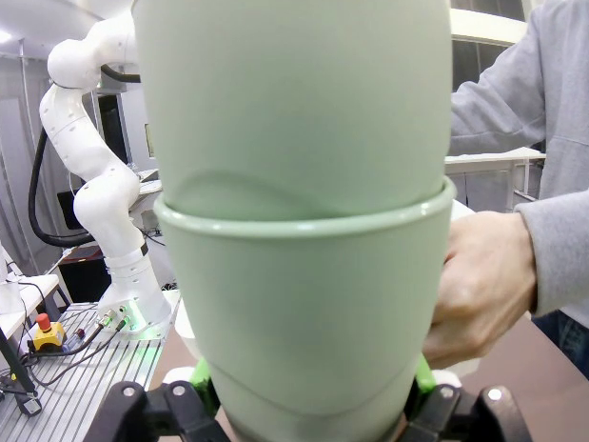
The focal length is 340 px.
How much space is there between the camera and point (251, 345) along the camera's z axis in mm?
73

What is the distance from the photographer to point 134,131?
162.93 inches

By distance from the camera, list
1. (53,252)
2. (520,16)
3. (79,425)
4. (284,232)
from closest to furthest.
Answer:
(284,232), (79,425), (53,252), (520,16)

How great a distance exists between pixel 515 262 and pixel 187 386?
19.5cm

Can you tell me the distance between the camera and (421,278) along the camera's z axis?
0.072 meters

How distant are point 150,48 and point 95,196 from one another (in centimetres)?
71.1

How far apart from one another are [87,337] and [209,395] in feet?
2.913

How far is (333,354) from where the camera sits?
71 mm

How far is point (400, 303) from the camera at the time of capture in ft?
0.231

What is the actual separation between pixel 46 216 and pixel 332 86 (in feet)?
15.576

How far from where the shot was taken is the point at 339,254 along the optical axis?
2.39 inches

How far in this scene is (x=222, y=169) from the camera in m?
0.061

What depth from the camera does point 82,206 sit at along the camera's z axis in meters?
0.638

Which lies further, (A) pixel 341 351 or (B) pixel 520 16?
(B) pixel 520 16

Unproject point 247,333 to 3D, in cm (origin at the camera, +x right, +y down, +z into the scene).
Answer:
(-1.0, 2.5, 7.2)

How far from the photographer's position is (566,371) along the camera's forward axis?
1.064ft

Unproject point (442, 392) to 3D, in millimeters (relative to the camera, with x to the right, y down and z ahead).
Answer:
(46, 53, 89)

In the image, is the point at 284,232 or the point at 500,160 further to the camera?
the point at 500,160

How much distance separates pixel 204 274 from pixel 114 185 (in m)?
0.737

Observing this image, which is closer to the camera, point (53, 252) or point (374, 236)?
point (374, 236)

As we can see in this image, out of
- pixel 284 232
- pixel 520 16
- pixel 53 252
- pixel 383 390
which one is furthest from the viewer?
pixel 520 16

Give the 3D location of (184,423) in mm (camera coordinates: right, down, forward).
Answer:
(-31, 56, 80)

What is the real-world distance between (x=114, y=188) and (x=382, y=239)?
757mm
